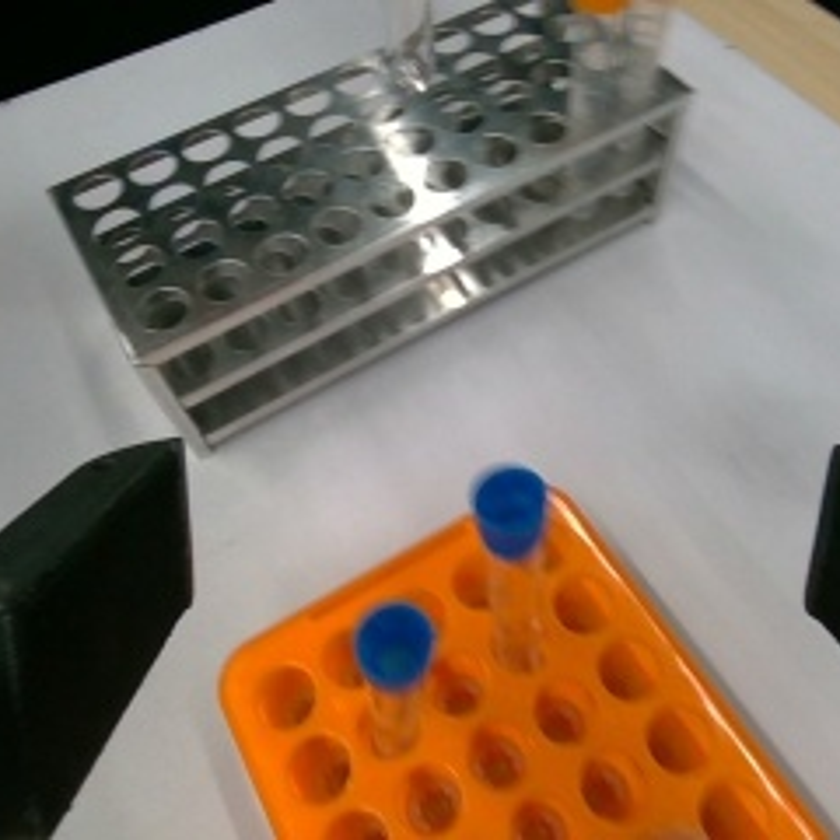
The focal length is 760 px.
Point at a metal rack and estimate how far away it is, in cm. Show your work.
Location: (295, 236)
Edges: (118, 324), (612, 77)
Span in pixels = √((612 - 118)² + (324 - 77)²) = 552 px
True span ≈ 20.9 cm
Depth = focal length × true span / span in pixels = 760 × 20.9 / 552 = 28.8 cm
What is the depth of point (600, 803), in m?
0.205
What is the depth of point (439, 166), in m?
0.297
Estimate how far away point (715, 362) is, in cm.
32.7
